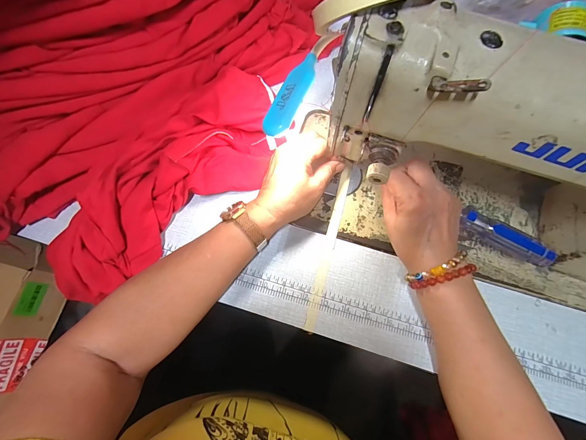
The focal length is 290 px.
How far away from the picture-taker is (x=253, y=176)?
378 mm

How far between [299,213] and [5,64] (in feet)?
1.076

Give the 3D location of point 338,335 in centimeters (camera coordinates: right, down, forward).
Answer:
(5.2, 13.2, 32.6)

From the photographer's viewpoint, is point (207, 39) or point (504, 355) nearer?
point (504, 355)

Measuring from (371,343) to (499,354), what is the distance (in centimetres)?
11.9

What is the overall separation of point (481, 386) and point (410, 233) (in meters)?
0.149

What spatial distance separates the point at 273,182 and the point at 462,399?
0.934 feet

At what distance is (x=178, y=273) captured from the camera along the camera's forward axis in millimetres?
284

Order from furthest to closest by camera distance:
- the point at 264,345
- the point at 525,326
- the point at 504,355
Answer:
the point at 264,345, the point at 525,326, the point at 504,355

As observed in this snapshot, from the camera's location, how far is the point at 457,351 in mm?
272

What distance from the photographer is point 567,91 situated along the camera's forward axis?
173 millimetres

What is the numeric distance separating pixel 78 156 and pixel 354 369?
0.528 metres

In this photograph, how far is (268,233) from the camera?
321 mm

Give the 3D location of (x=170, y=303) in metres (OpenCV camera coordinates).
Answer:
(-0.117, 0.079, 0.273)

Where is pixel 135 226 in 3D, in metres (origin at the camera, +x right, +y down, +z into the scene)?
(-0.183, 0.008, 0.332)

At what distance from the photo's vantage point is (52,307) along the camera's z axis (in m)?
0.470

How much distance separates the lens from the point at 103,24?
29.5 centimetres

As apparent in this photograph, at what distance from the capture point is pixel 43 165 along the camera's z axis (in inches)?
12.82

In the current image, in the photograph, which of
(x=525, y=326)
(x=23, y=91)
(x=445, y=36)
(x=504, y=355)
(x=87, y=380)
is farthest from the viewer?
(x=525, y=326)

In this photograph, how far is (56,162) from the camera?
0.333 meters

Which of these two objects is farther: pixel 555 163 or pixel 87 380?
pixel 87 380

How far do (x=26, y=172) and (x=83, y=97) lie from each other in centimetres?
10.5

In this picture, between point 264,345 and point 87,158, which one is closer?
point 87,158
